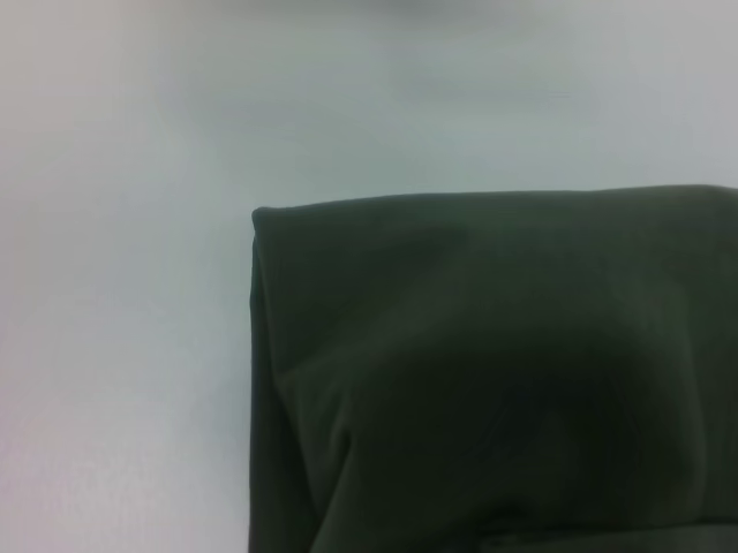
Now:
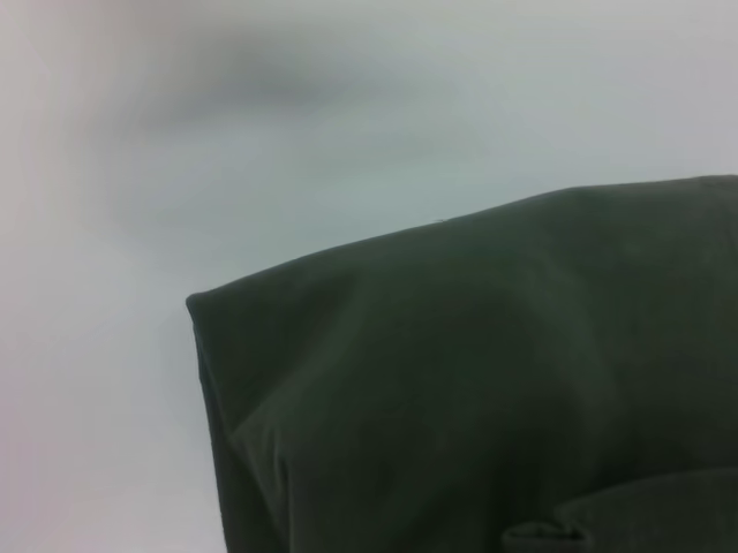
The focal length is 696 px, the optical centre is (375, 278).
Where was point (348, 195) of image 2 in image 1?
[442, 134]
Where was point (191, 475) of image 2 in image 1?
[220, 405]
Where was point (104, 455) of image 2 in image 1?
[128, 364]
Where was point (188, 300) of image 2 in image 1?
[255, 212]
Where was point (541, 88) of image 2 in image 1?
[669, 61]
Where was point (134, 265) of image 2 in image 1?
[193, 159]
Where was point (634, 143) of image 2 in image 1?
out of view
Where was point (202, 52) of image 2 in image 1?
out of view
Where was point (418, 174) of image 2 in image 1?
[521, 128]
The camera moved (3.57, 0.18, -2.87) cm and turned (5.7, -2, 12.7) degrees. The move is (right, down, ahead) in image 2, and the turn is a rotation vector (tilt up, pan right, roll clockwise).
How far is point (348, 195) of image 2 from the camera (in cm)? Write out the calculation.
Match in image 1: (442, 134)
Lens distortion: small
Without the rotation = (442, 134) rotated by (-5.7, 2, -12.7) degrees = (440, 190)
Disparity in x = 440 - 348 = 92 px
Pixels from centre = 440 - 375 = 65 px
Depth = (focal length * move right - pixels from centre * move ahead) / disparity = (696 * 3.57 - 65 * (-2.87)) / 92 = (2484.72 - (-186.55)) / 92 = 2671.27 / 92 = 29.0 cm
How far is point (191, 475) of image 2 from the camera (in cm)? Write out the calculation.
Match in image 1: (220, 405)
Lens distortion: small
Without the rotation = (220, 405) rotated by (-5.7, 2, -12.7) degrees = (281, 506)
Disparity in x = 281 - 191 = 90 px
Pixels from centre = 281 - 375 = -94 px
Depth = (focal length * move right - pixels from centre * move ahead) / disparity = (696 * 3.57 - (-94) * (-2.87)) / 90 = (2484.72 - 269.78) / 90 = 2214.94 / 90 = 24.6 cm
